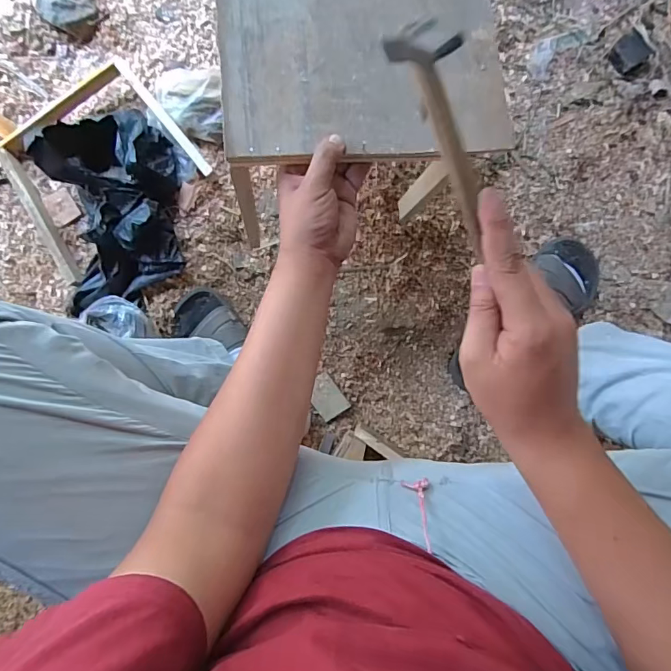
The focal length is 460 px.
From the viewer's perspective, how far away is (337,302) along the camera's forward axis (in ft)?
2.520

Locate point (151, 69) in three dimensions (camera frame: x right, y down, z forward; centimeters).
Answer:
(-31.9, -46.1, 77.5)

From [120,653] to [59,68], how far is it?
2.993 feet

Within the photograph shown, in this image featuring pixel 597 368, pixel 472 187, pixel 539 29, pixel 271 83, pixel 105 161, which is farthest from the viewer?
pixel 539 29

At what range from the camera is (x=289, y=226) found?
16.91 inches

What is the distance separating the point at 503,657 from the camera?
26.1 cm

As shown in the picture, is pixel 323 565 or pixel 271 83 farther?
pixel 271 83

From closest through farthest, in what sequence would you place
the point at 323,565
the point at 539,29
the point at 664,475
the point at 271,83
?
the point at 323,565
the point at 664,475
the point at 271,83
the point at 539,29

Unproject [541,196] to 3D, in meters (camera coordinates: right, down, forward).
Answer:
(0.344, -0.234, 0.766)

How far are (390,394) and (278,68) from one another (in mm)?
505

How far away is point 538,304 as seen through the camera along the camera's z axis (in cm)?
29.3

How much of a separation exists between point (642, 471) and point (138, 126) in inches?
29.98

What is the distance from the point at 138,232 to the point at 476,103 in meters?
0.490

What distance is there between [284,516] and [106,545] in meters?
0.141

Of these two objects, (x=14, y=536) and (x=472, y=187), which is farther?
(x=14, y=536)

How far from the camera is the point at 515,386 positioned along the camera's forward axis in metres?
0.306

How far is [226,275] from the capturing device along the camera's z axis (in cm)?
75.7

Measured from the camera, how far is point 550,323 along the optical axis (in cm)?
29.2

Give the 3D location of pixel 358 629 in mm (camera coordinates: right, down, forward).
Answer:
(13, 160, 254)

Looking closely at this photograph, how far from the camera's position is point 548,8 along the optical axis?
79.0 centimetres

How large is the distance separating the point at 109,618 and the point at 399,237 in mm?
639

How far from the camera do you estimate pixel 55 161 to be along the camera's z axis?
25.53 inches

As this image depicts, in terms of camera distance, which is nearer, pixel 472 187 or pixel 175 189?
pixel 472 187
